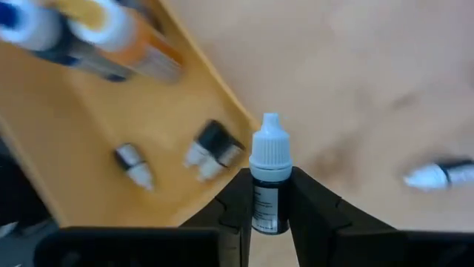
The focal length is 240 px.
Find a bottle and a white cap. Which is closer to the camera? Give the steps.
Bottle: pixel (441, 176), depth ≈ 18.7 cm
White cap: pixel (270, 152), depth ≈ 9.0 cm
Comparison: 9.0 < 18.7
Closer: white cap
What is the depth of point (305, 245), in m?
0.075
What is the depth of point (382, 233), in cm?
4.0
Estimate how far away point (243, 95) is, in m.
0.218
